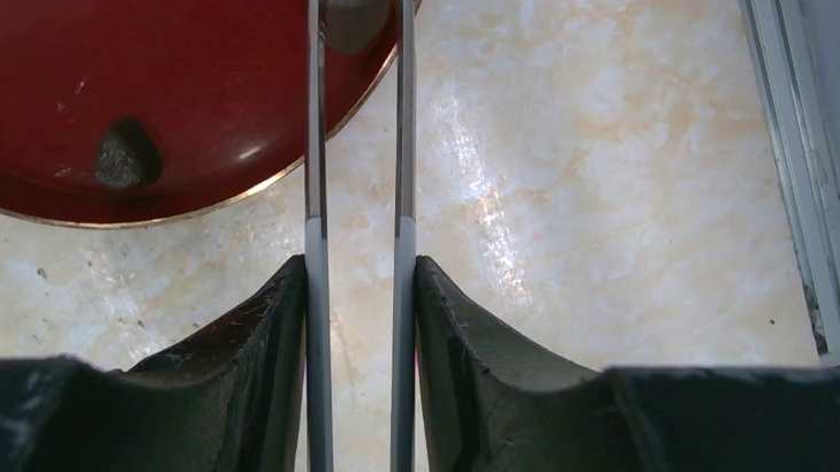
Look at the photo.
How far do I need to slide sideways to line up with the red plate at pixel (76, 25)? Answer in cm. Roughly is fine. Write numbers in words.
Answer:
Fourteen centimetres left
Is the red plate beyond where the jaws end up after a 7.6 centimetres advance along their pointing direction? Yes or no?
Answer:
Yes
